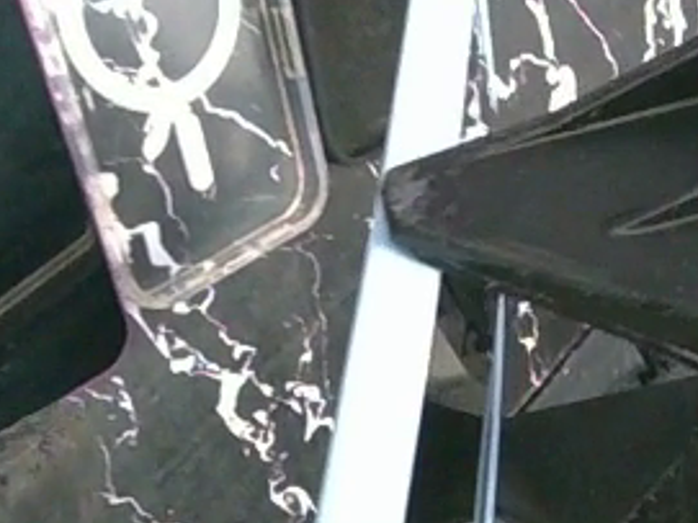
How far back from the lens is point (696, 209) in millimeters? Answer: about 151 millimeters
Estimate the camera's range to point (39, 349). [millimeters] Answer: about 282 millimeters
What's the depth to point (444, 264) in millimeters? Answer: about 162 millimeters
